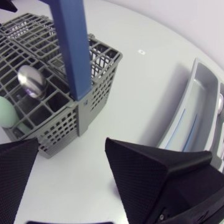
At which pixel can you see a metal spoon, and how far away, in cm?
[30,81], 10.0 cm

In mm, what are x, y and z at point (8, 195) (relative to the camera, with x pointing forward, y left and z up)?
(51, 51, -47)

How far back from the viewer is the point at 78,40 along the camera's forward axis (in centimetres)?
7.7

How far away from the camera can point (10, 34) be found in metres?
0.15

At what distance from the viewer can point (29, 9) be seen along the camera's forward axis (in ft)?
1.37

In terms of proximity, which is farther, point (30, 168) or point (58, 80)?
point (58, 80)

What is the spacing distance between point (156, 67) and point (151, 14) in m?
0.33

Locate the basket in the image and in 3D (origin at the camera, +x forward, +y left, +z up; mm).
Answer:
(67, 100), at (119, 39, 10)

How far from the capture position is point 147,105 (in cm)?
27.9

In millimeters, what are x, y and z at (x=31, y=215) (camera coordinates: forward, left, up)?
(151, 110, -168)

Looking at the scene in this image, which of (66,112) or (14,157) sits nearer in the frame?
(14,157)

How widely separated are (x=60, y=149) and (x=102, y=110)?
10.1 cm

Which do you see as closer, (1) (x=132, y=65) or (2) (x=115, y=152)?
(2) (x=115, y=152)

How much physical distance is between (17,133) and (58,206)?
0.473 feet

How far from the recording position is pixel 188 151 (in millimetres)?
243

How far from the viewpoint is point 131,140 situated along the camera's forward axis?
24.0 cm

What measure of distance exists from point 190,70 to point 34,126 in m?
0.42

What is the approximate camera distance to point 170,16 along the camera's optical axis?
1.429 feet

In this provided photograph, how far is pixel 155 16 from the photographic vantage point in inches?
18.73
